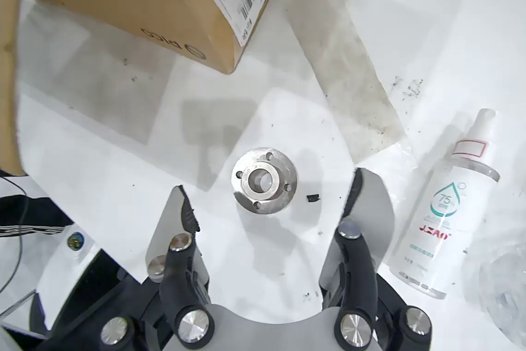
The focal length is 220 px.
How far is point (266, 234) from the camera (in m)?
0.190
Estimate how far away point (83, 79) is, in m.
0.209
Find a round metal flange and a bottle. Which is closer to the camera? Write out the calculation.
Round metal flange: pixel (263, 176), depth ≈ 18.7 cm
Bottle: pixel (445, 220), depth ≈ 14.5 cm
Comparison: 14.5 < 18.7
Answer: bottle
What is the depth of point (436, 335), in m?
0.177
